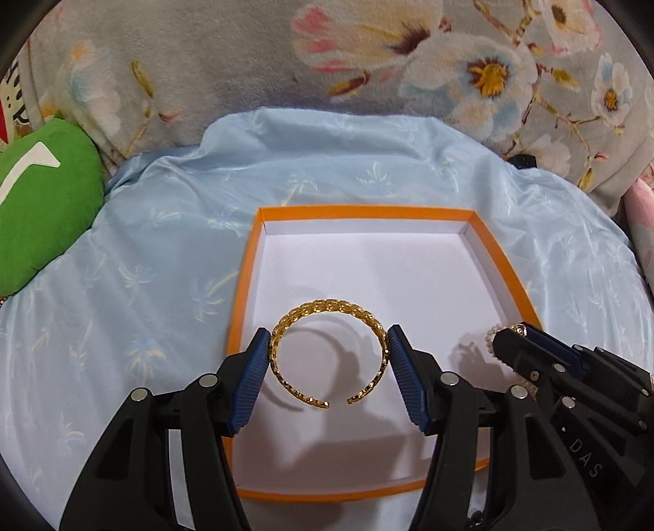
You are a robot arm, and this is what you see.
Camera-to-pixel [350, 281] range? Measure in inches. Round it. Format: JSON Answer: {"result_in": 8}
Could you estimate how far pixel [279, 188] is from the camera? Measure in inches. Round it. Format: JSON Answer: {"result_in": 10}
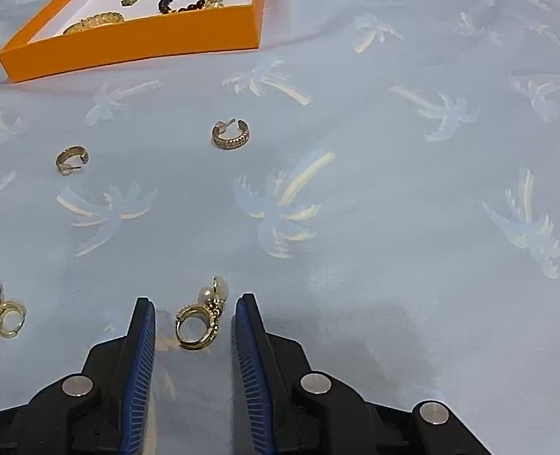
Camera-to-pixel [29, 171] range? Measure in inches. Round it. Format: JSON Answer: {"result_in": 7}
Could you estimate how far pixel [418, 68] is from the camera? Measure in inches. Round it. Format: JSON Answer: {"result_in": 8}
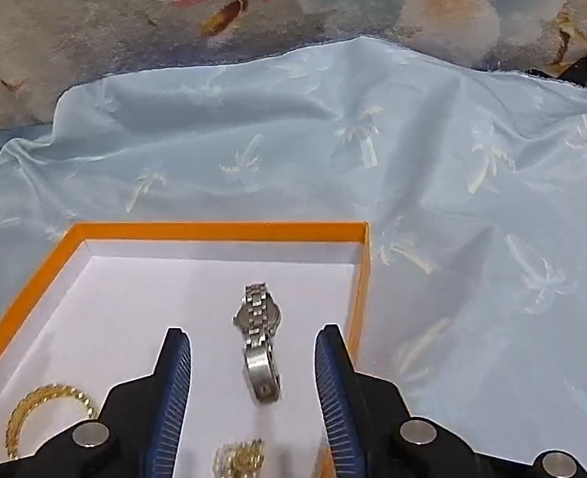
Camera-to-pixel [144, 439] range? Measure in inches. Round it. Format: JSON Answer: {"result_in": 3}
Could you estimate how far pixel [492, 419] is from the camera? Measure in inches. Round it. Format: JSON Answer: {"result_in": 7}
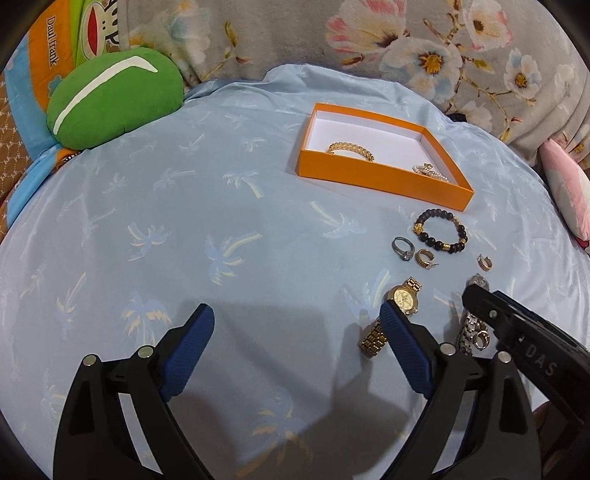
Camera-to-pixel [316, 351] range? Measure in inches. Round it. Format: JSON Answer: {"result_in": 5}
Could you estimate how far pixel [203, 398] is from the camera? Measure in inches. Round it. Format: JSON Answer: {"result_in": 4}
